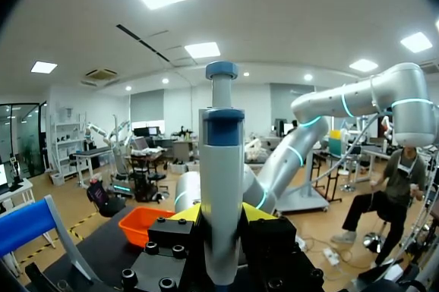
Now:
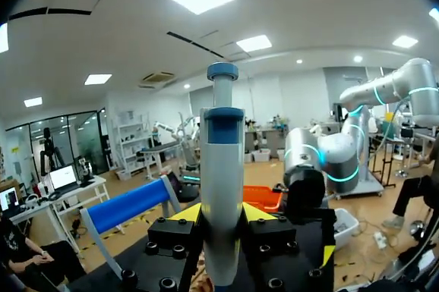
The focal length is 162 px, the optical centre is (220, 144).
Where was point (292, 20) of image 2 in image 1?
[247, 30]
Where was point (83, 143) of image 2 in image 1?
[22, 139]
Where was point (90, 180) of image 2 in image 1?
[20, 183]
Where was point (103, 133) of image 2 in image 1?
[42, 130]
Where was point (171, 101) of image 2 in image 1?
[111, 102]
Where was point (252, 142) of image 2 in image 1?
[187, 153]
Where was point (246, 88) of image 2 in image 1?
[187, 97]
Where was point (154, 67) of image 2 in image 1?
[99, 62]
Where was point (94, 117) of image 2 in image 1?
[36, 110]
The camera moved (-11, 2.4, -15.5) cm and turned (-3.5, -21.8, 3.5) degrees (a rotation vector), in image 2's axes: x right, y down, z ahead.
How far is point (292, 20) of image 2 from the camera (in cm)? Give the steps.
Same point in image 1: (247, 30)
Lens distortion: too large to triangulate
Estimated depth ~ 182.2 cm
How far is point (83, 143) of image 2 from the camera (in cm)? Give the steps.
Same point in image 1: (22, 139)
Lens distortion: too large to triangulate
Estimated depth ~ 409.6 cm
